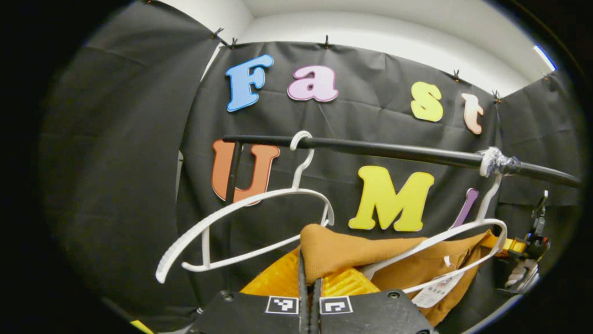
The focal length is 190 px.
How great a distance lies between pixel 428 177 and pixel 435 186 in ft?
0.191

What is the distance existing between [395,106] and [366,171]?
0.339 m

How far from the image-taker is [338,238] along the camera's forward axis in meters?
0.131

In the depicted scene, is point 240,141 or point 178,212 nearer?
point 240,141

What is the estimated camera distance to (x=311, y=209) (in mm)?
645

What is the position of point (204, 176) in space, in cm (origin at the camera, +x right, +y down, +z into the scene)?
(-40.5, 4.8, 73.7)

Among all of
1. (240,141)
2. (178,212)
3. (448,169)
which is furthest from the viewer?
(178,212)

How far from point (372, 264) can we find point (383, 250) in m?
0.016

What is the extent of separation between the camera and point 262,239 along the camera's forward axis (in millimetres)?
660

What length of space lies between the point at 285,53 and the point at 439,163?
34.51 inches

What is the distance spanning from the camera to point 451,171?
1.864 feet

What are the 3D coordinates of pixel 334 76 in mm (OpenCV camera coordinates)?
(151, -438, 687)

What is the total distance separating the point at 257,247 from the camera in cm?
66.1

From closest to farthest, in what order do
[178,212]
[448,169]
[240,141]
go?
[240,141] < [448,169] < [178,212]

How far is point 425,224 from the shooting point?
57.0cm

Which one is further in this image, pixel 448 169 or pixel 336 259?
pixel 448 169

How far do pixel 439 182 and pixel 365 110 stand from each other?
17.71 inches

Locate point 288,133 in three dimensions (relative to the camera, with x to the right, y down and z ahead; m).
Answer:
(-0.034, -0.146, 0.701)

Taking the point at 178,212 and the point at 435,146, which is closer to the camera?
the point at 435,146

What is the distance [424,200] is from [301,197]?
19.02 inches

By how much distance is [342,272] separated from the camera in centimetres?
9.4

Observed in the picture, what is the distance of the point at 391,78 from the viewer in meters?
0.649

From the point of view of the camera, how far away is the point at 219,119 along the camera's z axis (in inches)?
29.37
